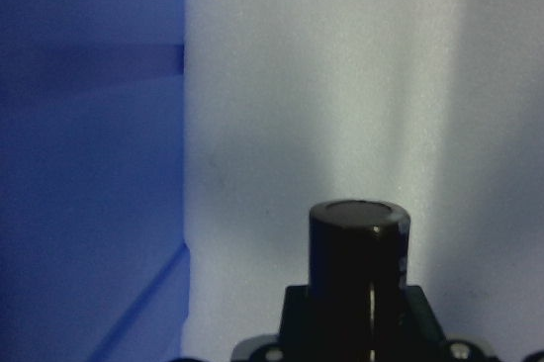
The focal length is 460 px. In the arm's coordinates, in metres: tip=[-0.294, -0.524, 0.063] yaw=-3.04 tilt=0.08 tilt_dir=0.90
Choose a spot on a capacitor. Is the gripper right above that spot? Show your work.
Capacitor: at (358, 283)
Going straight down, the gripper lands at: (351, 252)
Offset right in the picture ≈ 0.001 m
Offset up in the picture ≈ 0.029 m (measured in the arm's xy plane; from this camera angle, the point appears below the landing spot)
Picture right, in the arm's axes = (cos(yaw), sin(yaw)) = (cos(-3.04), sin(-3.04)) = (-0.995, -0.101)
Picture up, in the arm's axes = (-sin(yaw), cos(yaw)) = (0.101, -0.995)
Move = offset right × picture right + offset up × picture up = 0.001 × (-0.995, -0.101) + 0.029 × (0.101, -0.995) = (0.002, -0.029) m
New position = tip + move = (-0.294, -0.524) + (0.002, -0.029) = (-0.292, -0.553) m
Distance to move = √(0.002² + (-0.029)²) = 0.029 m
Lined up (within 0.02 m)? 0.029 ≥ 0.02, so no
